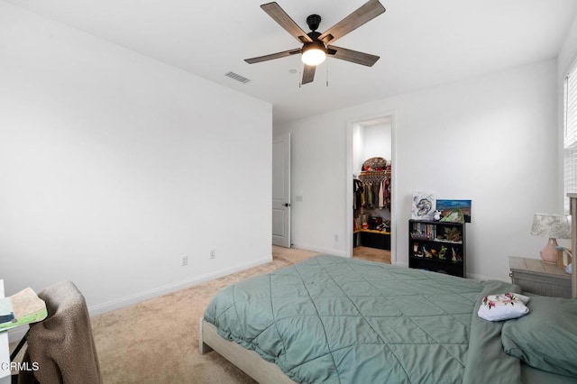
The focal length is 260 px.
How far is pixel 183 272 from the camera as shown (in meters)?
3.11

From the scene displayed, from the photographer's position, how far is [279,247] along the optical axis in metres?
5.20

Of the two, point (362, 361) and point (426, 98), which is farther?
point (426, 98)

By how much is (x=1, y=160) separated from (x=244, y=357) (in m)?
2.34

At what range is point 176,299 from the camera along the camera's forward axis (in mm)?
2787

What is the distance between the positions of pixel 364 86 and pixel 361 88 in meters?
0.09

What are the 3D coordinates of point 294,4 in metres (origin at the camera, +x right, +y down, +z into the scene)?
(0.05, -1.46, 2.00)

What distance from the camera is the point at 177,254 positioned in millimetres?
3049

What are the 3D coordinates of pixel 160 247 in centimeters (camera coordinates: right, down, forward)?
(-144, 63, 291)

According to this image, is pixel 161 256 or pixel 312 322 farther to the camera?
pixel 161 256

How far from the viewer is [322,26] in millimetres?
2271

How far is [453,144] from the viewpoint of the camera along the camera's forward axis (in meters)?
3.48

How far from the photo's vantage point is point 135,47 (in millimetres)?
2617

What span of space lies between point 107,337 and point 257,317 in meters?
1.47

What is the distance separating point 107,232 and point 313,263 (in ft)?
6.60

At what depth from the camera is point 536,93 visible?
295 cm

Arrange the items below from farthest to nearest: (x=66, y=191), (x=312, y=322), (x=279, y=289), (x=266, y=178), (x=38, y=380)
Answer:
(x=266, y=178)
(x=66, y=191)
(x=279, y=289)
(x=312, y=322)
(x=38, y=380)

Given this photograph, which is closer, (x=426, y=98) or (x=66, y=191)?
(x=66, y=191)

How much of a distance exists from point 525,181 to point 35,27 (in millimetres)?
5098

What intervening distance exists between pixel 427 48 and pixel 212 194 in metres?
2.96

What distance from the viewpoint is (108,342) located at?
2.00 metres

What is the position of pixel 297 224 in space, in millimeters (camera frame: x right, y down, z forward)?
(173, 664, 5203)

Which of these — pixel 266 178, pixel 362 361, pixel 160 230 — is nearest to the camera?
pixel 362 361
